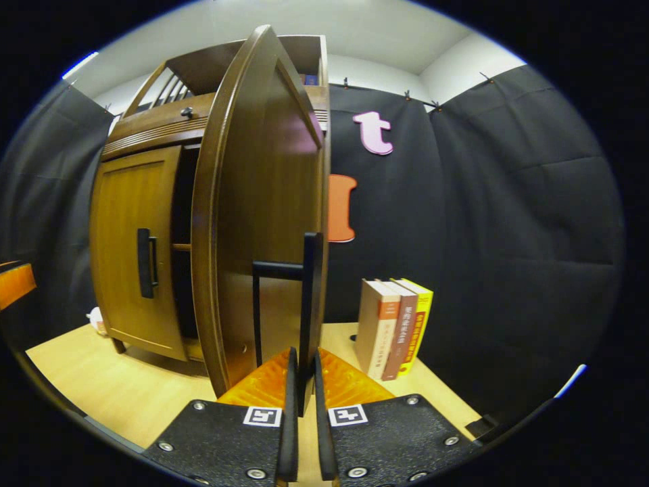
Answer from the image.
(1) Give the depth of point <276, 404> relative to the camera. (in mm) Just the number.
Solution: 68
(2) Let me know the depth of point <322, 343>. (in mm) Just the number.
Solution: 721
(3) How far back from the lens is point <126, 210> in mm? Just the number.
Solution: 319
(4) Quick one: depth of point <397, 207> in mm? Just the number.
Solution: 960
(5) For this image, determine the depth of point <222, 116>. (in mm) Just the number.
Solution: 101
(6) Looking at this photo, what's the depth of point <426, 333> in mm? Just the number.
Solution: 961
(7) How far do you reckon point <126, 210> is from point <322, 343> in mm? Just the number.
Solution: 777
